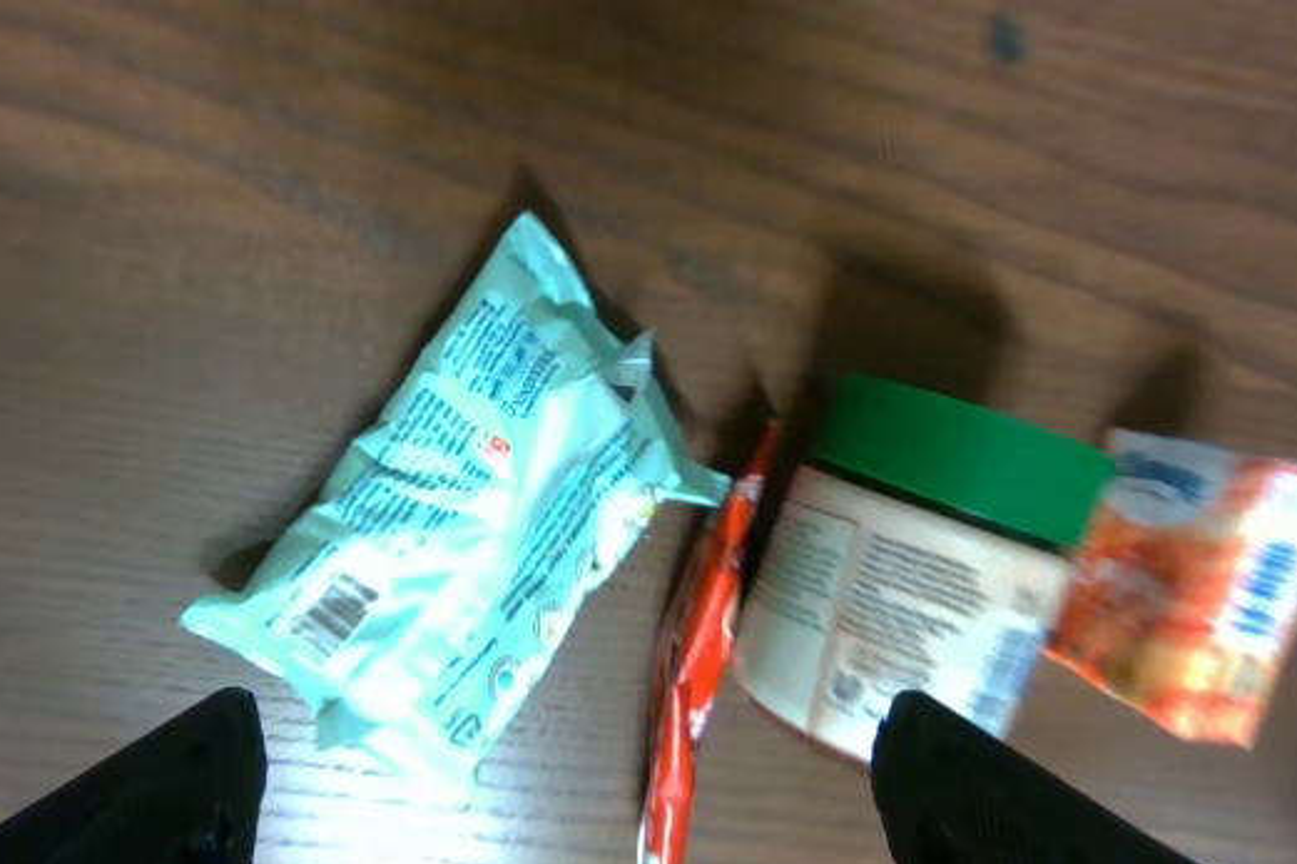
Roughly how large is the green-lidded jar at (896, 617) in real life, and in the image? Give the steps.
True size: about 8.0 cm
Opposite edges: (846, 752), (978, 405)
Size in pixels = sqrt((978 - 846)^2 + (752 - 405)^2) = 371 px
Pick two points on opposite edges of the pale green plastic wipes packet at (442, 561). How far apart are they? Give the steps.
True size: about 11.9 cm
Opposite edges: (314, 709), (634, 341)
Size in pixels = sqrt((634 - 314)^2 + (709 - 341)^2) = 488 px
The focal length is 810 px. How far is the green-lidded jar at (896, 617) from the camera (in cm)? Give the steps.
Depth = focal length * true size / size in pixels = 810 * 8.0 / 371 = 17.5 cm
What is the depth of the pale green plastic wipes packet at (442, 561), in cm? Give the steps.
Depth = focal length * true size / size in pixels = 810 * 11.9 / 488 = 19.8 cm
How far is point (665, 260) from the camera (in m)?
0.211
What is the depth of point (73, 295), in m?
0.191
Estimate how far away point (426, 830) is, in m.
0.231
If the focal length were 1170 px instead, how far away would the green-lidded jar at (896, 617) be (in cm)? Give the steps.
Depth = focal length * true size / size in pixels = 1170 * 8.0 / 371 = 25.2 cm
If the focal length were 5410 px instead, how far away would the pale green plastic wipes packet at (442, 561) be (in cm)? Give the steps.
Depth = focal length * true size / size in pixels = 5410 * 11.9 / 488 = 131.9 cm
